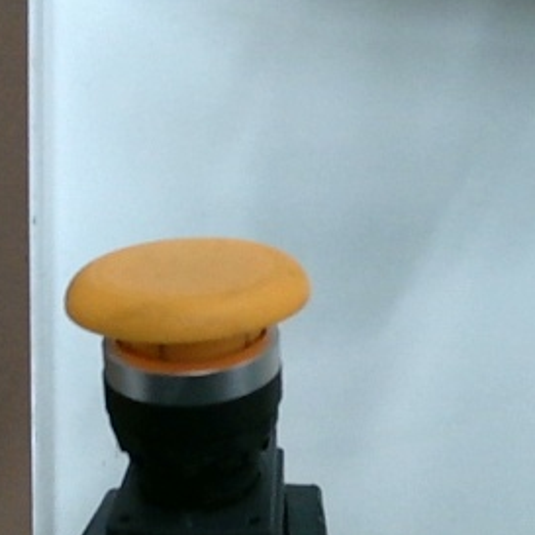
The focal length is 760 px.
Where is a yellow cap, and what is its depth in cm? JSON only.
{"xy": [187, 296], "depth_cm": 11.6}
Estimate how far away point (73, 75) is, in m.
0.205
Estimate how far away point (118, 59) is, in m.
0.208
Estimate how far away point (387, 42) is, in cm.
21.3
